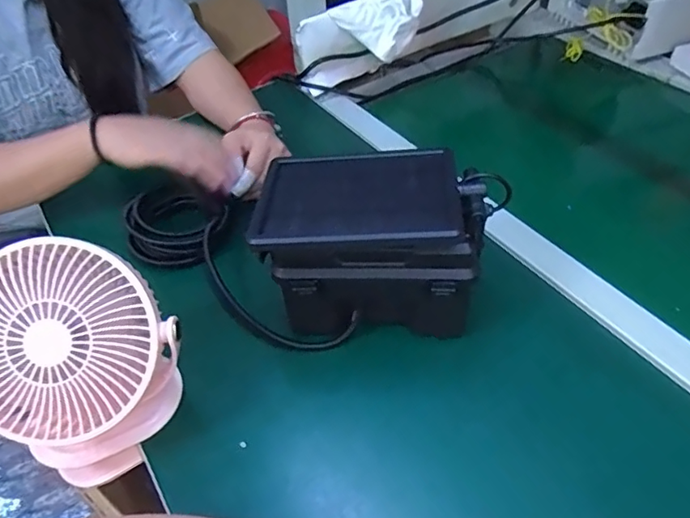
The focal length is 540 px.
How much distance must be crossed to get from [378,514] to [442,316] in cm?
16.4

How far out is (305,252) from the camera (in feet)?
1.43

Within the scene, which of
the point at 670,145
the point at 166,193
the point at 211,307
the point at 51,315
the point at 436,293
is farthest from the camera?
the point at 670,145

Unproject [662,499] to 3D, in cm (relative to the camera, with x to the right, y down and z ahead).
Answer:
(22.7, 17.2, 38.8)

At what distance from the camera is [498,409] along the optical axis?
453 mm

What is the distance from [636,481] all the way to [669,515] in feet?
0.09

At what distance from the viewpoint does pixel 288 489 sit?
426 millimetres

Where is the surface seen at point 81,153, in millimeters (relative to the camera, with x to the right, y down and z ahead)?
(-286, -115, 591)

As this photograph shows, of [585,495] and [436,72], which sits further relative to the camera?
[436,72]

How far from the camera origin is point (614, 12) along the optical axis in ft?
2.57

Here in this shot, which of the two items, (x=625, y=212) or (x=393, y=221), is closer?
(x=393, y=221)

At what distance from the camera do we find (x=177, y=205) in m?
0.64

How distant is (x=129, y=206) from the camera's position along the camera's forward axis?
2.080ft

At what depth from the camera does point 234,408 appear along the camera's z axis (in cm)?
47.1

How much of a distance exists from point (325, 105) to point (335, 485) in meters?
0.56

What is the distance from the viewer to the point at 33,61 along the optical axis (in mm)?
696

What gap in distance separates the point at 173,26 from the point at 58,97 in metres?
0.19

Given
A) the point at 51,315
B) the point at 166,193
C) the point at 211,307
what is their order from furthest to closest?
the point at 166,193 → the point at 211,307 → the point at 51,315

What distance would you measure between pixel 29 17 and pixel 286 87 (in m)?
0.34

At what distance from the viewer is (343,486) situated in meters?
0.42

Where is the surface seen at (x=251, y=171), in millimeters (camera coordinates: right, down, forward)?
(-107, -101, 625)

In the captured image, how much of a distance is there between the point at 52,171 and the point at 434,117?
61.8cm
